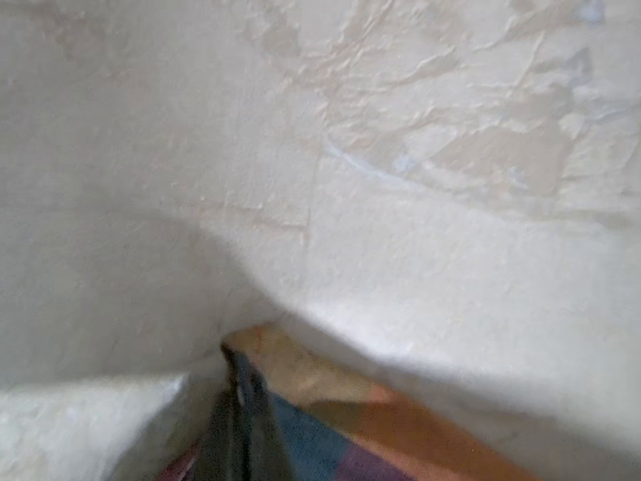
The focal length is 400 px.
[INFO] measured depth of the spot at pixel <419, 412>: 5.1 inches
[INFO] line length the spot at pixel <397, 364> to the spot at pixel <58, 85>: 4.6 inches
[INFO] more distant of the spot at pixel <397, 364> / the spot at pixel <187, 337>: the spot at pixel <397, 364>
[INFO] depth to the spot at pixel <407, 334>: 4.9 inches
[INFO] the spot at pixel <14, 480> distance from viewpoint: 3.9 inches
[INFO] viewer distance to the spot at pixel <305, 165>: 4.2 inches
[INFO] straight-line distance the spot at pixel <305, 165> to the spot at pixel <14, 480>: 4.3 inches
[INFO] the spot at pixel <58, 85> depth: 3.3 inches
